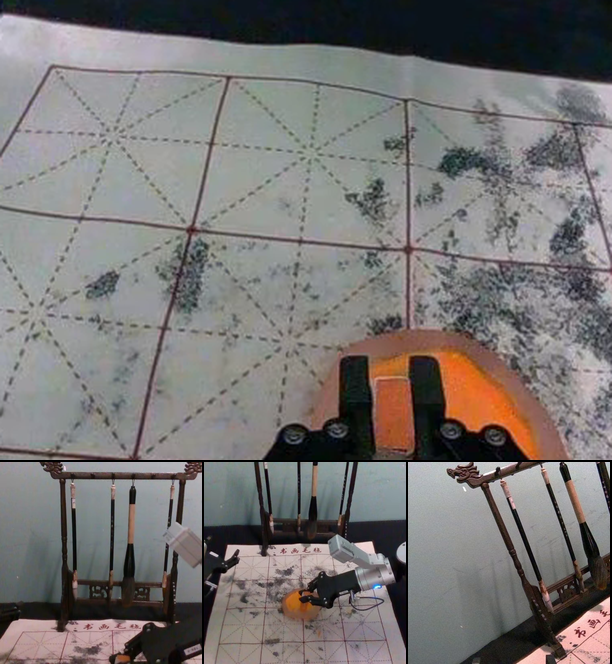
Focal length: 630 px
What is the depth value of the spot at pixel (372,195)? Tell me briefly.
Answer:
About 30.6 cm.
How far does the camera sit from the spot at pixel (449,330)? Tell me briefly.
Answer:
Somewhere near 26.7 cm.
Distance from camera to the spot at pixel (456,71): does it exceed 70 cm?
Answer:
no
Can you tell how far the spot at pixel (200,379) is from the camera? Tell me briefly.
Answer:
The depth is 25.2 cm.
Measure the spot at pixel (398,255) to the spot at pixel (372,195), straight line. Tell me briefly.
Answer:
~3.5 cm
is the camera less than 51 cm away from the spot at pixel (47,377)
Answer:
yes
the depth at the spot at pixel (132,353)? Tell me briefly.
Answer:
Around 25.6 cm.
